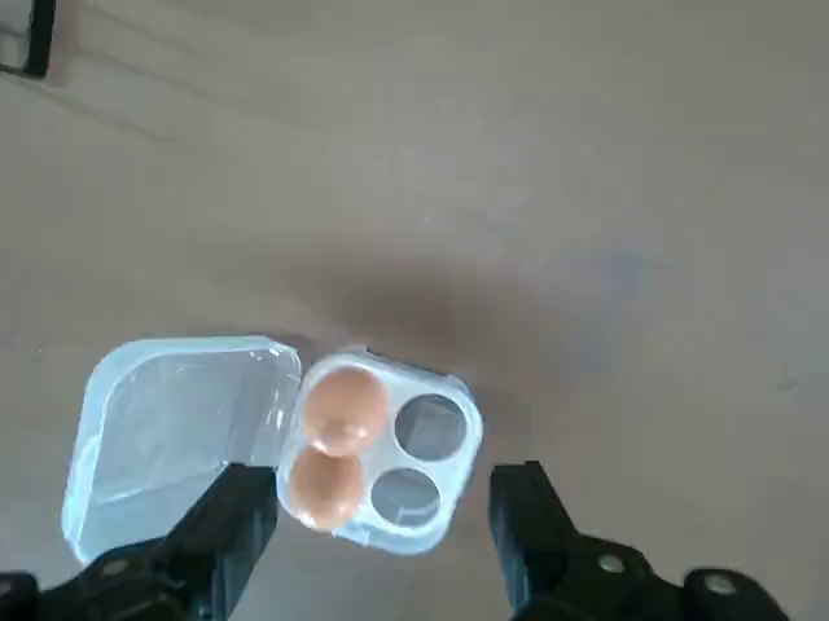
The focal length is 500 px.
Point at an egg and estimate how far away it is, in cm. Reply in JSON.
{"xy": [343, 413], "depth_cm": 25.5}
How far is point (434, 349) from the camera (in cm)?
30.3
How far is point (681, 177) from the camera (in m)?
0.28
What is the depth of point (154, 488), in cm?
24.9
